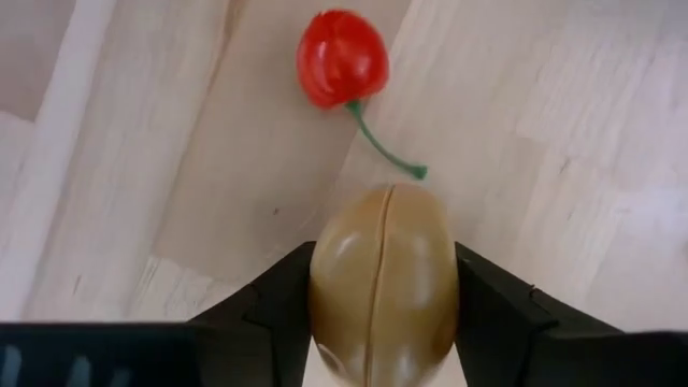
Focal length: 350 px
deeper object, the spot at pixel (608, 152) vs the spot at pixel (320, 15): The spot at pixel (608, 152)
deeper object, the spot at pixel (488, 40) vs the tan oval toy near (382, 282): The spot at pixel (488, 40)
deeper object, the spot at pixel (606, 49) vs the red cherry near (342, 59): The spot at pixel (606, 49)
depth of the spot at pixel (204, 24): 104 millimeters
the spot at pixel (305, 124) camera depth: 108 millimeters
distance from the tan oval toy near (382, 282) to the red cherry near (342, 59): 56 millimeters
